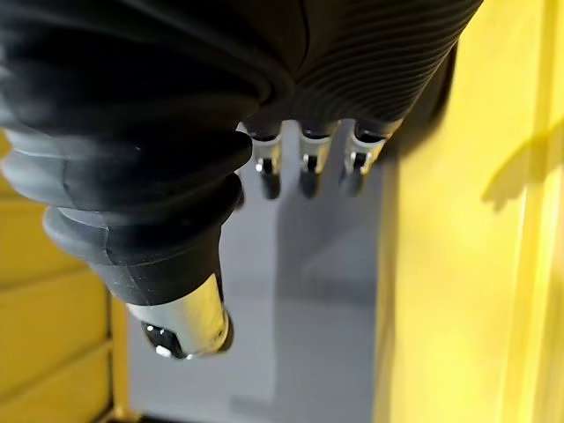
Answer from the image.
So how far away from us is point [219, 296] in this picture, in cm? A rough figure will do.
around 11 cm

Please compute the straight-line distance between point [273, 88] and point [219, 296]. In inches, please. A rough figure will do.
around 3 in

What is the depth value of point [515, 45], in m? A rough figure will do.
around 0.16 m

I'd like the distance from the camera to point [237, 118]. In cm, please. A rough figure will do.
around 6 cm

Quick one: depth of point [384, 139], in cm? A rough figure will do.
around 13 cm

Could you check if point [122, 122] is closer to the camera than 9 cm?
yes

